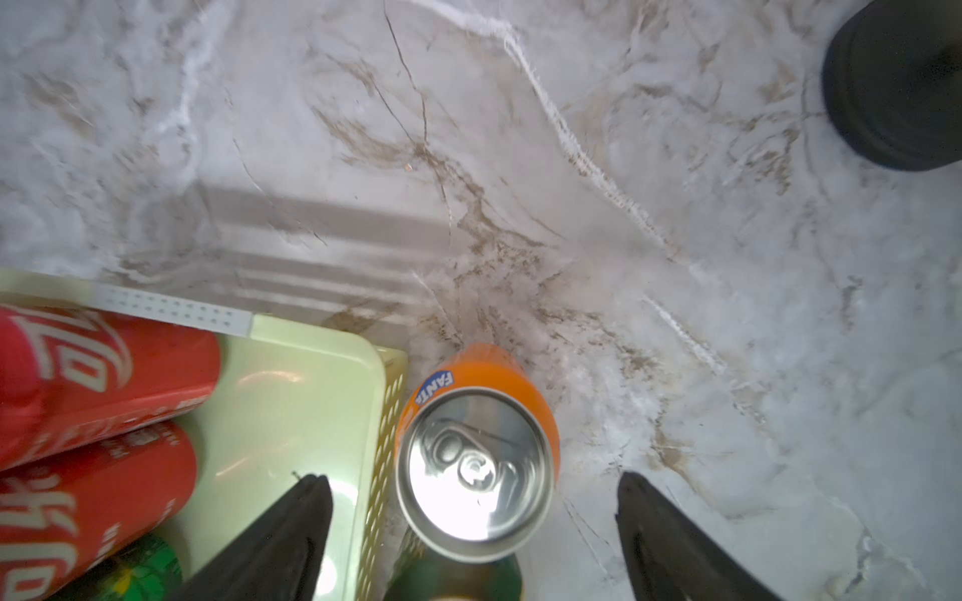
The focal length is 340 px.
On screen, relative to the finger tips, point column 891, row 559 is lower.
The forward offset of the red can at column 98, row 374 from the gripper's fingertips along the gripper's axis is 5.7 cm.
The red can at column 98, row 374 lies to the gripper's left.
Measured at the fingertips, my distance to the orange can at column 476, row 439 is 2.4 cm.
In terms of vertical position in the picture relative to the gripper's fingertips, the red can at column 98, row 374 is further up.
